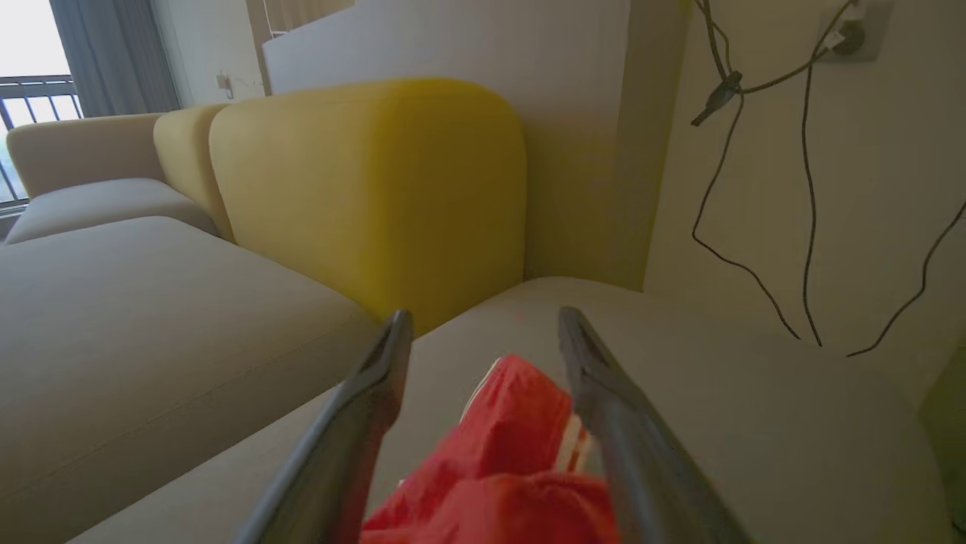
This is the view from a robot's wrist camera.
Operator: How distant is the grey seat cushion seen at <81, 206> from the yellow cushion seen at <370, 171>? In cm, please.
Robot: Just about 142.6 centimetres.
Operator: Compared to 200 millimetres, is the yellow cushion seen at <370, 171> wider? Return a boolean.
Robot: true
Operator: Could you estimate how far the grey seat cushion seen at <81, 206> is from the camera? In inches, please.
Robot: It's about 49.0 inches away.
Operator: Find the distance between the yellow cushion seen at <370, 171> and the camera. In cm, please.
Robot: The camera is 55.7 centimetres from the yellow cushion seen at <370, 171>.
